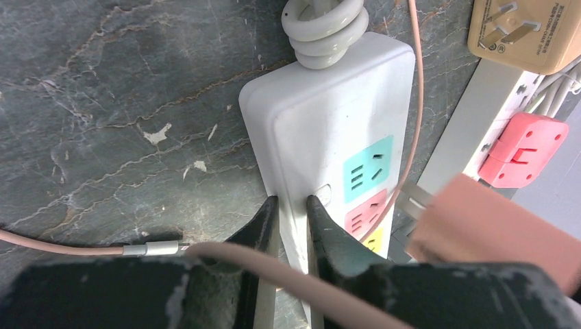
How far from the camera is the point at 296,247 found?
163 millimetres

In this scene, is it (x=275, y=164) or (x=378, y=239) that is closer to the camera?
(x=275, y=164)

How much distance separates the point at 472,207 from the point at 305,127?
6.5cm

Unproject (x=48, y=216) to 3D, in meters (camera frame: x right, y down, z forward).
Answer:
(-0.093, 0.019, 0.111)

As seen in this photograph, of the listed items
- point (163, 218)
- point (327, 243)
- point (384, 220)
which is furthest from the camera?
point (384, 220)

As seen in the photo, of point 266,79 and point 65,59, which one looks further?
point 266,79

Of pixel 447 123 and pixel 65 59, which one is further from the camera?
pixel 447 123

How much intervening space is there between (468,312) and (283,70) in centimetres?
11.1

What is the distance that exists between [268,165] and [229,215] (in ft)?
0.171

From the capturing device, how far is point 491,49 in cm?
18.5

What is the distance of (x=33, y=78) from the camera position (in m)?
0.087

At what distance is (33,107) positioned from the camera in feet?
0.298

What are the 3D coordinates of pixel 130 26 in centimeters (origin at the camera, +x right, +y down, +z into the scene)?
(-5.2, -4.4, 9.3)

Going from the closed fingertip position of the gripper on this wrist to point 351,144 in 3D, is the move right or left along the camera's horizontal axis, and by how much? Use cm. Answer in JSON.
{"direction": "right", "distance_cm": 2.8}

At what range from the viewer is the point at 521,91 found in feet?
0.724

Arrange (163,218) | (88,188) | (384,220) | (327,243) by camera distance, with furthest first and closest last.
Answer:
(384,220) > (163,218) > (88,188) > (327,243)

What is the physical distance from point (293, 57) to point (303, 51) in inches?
0.89

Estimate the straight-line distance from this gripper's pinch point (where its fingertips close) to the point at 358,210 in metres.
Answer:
0.049

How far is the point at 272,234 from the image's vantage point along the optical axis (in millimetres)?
111

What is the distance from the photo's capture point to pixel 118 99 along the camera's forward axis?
10.3cm

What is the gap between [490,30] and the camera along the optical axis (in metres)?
0.179

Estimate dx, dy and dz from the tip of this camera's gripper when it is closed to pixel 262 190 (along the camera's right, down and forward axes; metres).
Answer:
(-0.016, -0.005, 0.019)

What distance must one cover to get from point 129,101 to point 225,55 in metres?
0.039

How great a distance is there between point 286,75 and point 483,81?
18.0 cm

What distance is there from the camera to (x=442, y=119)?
0.788 ft

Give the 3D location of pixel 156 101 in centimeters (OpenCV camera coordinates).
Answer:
(-5.2, -2.4, 11.0)

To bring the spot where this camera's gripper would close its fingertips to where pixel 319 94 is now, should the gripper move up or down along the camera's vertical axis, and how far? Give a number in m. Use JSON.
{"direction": "up", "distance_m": 0.045}
